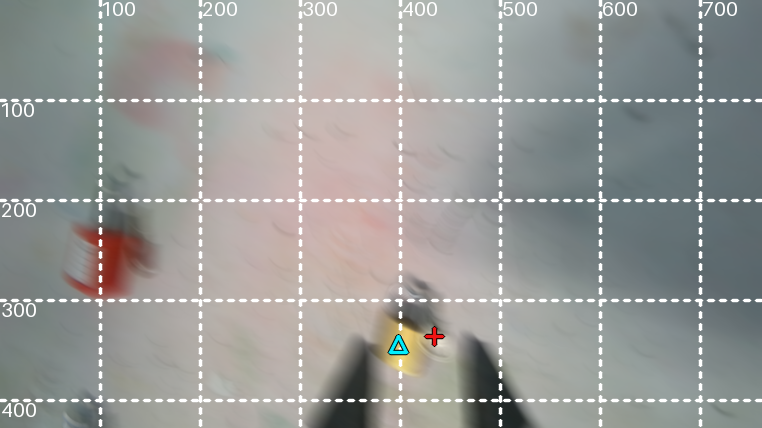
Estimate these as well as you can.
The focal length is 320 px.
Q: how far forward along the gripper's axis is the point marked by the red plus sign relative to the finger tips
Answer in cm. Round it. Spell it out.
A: five centimetres
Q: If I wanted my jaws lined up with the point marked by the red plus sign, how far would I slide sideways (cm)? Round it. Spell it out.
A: one centimetre to the right
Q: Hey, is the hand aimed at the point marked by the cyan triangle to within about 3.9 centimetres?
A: no
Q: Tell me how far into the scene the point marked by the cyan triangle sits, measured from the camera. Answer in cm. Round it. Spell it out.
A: fifteen centimetres
